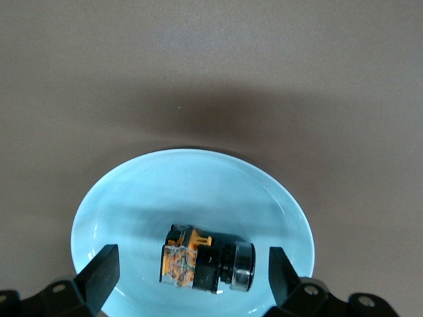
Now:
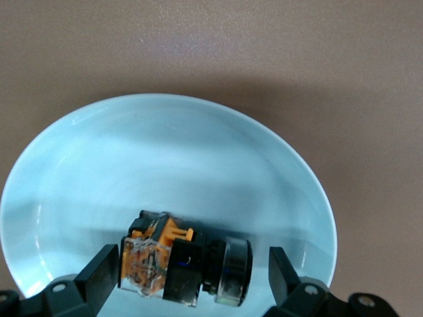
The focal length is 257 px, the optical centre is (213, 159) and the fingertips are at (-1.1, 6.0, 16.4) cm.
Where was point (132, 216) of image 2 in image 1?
[165, 228]
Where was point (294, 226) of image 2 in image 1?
[283, 227]
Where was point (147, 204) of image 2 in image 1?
[176, 219]
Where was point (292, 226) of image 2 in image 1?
[281, 227]
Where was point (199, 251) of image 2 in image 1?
[217, 253]
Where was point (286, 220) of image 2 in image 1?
[277, 224]
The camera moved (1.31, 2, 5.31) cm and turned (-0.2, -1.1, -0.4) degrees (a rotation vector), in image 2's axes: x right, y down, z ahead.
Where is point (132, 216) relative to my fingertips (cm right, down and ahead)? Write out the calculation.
Match in image 1: (165, 228)
Lens distortion: small
Corrected for the turn = (165, 228) rotated by (0.2, 1.1, 0.4) degrees = (170, 226)
Disparity in x = 170 - 132 = 38 px
Pixels from centre = 170 - 213 = -43 px
Depth = (focal length * move right - pixels from centre * move ahead) / disparity = (257 * 1.31 - (-43) * 5.31) / 38 = (336.67 - (-228.33)) / 38 = 565 / 38 = 14.9 cm
Right of the camera = (x - centre x) * depth / focal length = (132 - 213) * 14.9 / 257 = -4.7 cm
Down from the camera = (y - centre y) * depth / focal length = (216 - 159) * 14.9 / 257 = 3.3 cm
Offset = (right, down, depth) - fingertips = (-4.7, 3.3, 14.9) - (-1.1, 6.0, 16.4) = (-3.6, -2.7, -1.5) cm
Would closing now pinch that exact spot? no
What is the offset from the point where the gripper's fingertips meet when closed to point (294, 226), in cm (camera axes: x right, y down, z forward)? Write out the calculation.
Match in image 1: (283, 227)
Lens distortion: small
Corrected for the turn = (283, 227) rotated by (0.2, 1.1, 0.4) degrees = (288, 227)
Disparity in x = 288 - 294 = -6 px, too small to triangulate
Depth by eye ~ 14.4 cm
Right of the camera = (x - centre x) * depth / focal length = (294 - 213) * 14.4 / 257 = 4.5 cm
Down from the camera = (y - centre y) * depth / focal length = (226 - 159) * 14.4 / 257 = 3.8 cm
Offset = (right, down, depth) - fingertips = (4.5, 3.8, 14.4) - (-1.1, 6.0, 16.4) = (5.6, -2.2, -2.0) cm
Would closing now pinch that exact spot? no
